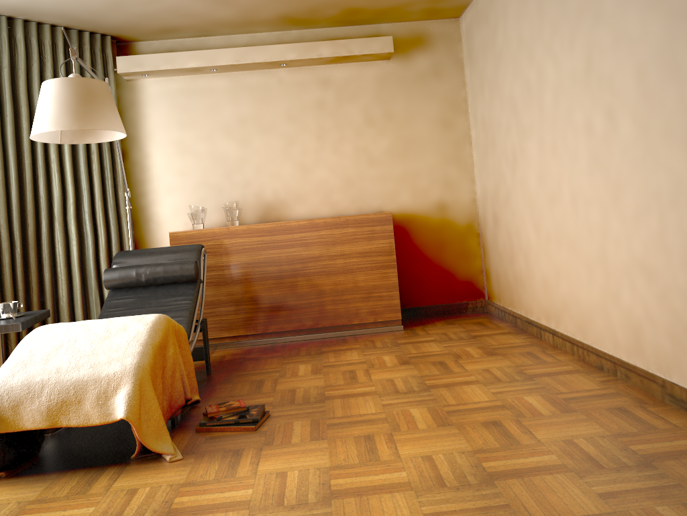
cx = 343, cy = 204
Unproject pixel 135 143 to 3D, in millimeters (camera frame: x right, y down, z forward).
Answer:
(-1696, -499, 4839)

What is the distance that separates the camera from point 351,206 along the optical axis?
193 inches

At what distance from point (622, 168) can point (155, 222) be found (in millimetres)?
3542

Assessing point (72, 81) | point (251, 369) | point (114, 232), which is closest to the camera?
point (72, 81)

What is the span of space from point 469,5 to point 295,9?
1392 mm

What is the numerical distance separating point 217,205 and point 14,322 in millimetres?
2109

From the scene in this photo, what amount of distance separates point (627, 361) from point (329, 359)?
175 centimetres

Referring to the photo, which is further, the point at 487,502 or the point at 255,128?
the point at 255,128

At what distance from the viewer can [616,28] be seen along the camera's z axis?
2590 millimetres

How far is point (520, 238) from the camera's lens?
4029 mm

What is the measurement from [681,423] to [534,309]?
5.47 ft

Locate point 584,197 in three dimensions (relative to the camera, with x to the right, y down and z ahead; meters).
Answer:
(1.23, -0.04, 3.03)

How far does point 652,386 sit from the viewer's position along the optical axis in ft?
8.36

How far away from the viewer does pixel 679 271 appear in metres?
2.29

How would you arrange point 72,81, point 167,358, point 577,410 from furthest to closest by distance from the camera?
point 72,81 → point 167,358 → point 577,410

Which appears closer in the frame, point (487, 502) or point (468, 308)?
point (487, 502)

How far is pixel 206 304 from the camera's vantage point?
440 centimetres

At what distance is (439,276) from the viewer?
493 centimetres

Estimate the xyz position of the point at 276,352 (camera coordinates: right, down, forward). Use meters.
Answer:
(-0.47, 1.02, 4.10)

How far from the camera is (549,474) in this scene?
1.90m

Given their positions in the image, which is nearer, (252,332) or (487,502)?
(487,502)

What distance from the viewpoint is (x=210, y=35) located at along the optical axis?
488 centimetres

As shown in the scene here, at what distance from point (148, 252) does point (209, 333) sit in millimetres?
883
